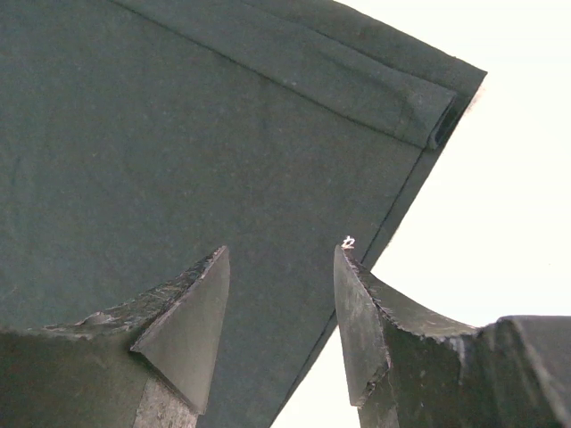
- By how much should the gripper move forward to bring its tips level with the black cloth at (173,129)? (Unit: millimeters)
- Approximately 146 mm.
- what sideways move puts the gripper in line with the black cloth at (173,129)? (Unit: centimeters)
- Roughly 9.0 cm to the left for the black cloth at (173,129).
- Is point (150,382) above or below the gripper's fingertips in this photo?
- Point (150,382) appears below the gripper's fingertips in the photo.
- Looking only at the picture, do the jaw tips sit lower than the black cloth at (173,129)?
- Yes.
